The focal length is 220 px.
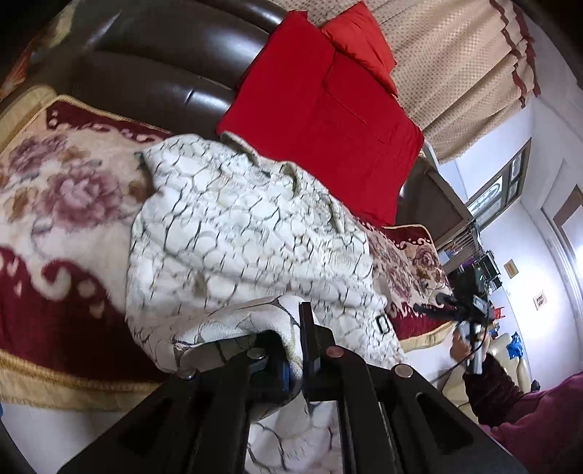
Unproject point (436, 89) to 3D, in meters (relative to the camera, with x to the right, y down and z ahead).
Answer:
(0.824, -0.912, 0.816)

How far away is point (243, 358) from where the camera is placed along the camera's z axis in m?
0.078

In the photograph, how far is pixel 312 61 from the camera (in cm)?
48.7

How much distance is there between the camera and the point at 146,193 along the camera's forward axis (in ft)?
0.836

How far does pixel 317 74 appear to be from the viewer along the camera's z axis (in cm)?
51.3

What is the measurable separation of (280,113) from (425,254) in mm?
801

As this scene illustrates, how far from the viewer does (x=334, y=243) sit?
415 mm

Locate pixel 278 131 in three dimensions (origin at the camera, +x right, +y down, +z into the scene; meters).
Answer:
(-0.032, -0.311, 0.527)

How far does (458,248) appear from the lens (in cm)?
122.9

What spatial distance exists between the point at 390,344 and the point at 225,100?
2.042 feet

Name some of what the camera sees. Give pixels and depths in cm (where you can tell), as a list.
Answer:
- red cushion (328, 109): 57.9 cm
- floral red-and-cream sofa cover (55, 204)

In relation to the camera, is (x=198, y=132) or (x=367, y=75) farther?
(x=367, y=75)

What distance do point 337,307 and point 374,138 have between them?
0.685 meters

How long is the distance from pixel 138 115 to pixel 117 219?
324 mm

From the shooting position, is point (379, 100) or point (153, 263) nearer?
point (153, 263)

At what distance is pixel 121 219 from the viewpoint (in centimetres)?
21.0

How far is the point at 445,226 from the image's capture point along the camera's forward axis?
1.066m

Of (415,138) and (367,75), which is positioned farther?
(415,138)
